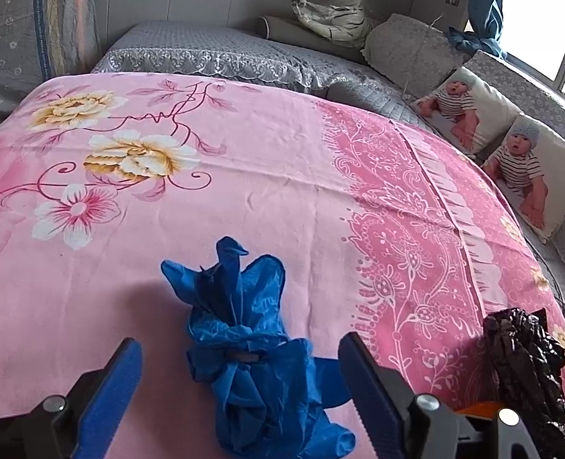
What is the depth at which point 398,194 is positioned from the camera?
11.80 inches

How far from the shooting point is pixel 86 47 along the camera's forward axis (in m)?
1.191

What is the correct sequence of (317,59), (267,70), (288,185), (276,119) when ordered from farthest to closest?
(317,59) > (267,70) > (276,119) > (288,185)

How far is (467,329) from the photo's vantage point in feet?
0.663

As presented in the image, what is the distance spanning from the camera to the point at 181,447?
104 millimetres

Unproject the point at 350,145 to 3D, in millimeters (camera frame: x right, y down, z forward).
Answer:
(79, -97, 347)

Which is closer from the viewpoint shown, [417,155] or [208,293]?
[208,293]

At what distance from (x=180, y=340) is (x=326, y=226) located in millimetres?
135

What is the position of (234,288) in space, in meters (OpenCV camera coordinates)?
(-0.021, 0.026, 0.137)

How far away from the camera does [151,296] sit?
0.502ft

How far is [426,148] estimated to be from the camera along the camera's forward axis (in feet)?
1.355

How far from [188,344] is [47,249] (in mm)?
108

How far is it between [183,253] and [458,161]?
1.451 ft

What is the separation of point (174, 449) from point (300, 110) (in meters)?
0.372

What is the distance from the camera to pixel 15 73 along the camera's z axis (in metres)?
1.037

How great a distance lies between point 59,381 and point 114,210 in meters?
0.118

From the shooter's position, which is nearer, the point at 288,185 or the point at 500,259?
the point at 288,185

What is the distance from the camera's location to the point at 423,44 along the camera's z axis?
148.4 cm

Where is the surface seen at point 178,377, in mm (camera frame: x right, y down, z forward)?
(-47, 68, 127)

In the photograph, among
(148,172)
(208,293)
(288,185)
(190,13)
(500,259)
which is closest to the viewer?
(208,293)

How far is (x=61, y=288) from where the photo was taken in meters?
0.138

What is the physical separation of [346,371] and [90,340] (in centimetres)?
12.0

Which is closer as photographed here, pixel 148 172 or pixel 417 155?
pixel 148 172
